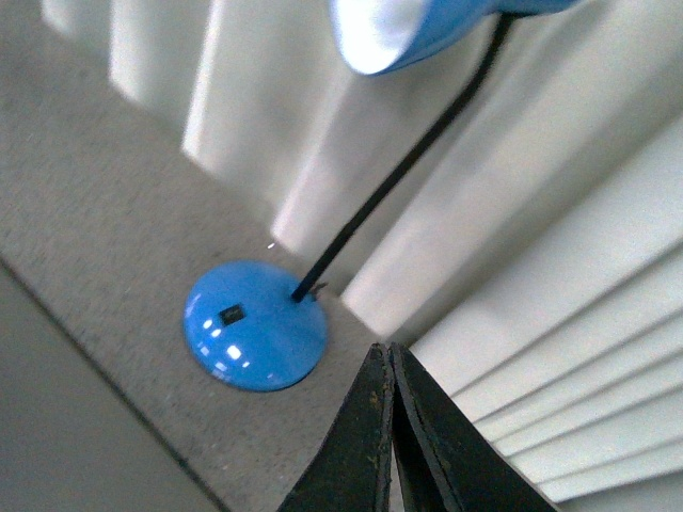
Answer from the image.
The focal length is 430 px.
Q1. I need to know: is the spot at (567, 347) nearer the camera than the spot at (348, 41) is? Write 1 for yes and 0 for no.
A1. 0

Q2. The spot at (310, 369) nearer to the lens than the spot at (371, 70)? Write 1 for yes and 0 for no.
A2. 0

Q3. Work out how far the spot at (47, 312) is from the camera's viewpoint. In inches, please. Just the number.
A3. 13.3

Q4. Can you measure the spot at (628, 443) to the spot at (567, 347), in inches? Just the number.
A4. 4.0

